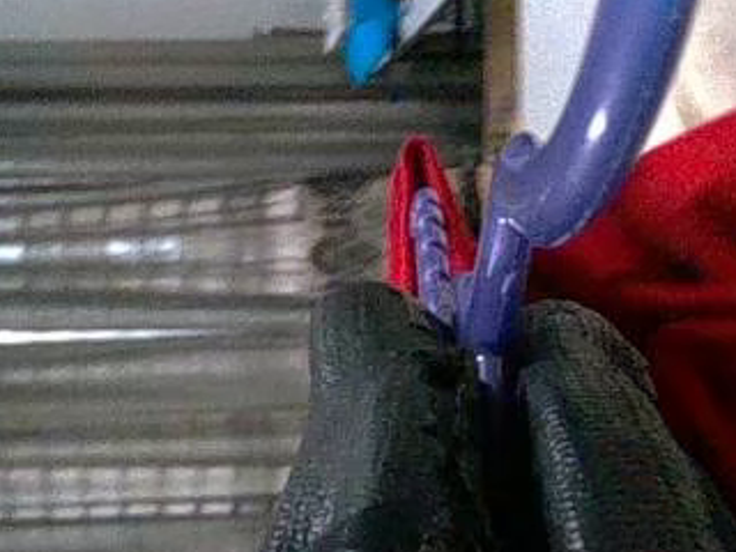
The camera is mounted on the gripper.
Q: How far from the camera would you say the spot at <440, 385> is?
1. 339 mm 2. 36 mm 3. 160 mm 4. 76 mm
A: 4
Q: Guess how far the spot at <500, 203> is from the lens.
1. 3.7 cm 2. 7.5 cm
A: 2
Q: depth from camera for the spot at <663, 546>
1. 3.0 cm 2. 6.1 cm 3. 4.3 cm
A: 2
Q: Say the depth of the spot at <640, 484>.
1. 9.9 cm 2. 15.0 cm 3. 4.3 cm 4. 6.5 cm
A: 4
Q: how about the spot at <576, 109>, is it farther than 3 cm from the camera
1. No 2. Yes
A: 2
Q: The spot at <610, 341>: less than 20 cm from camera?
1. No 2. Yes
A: 2
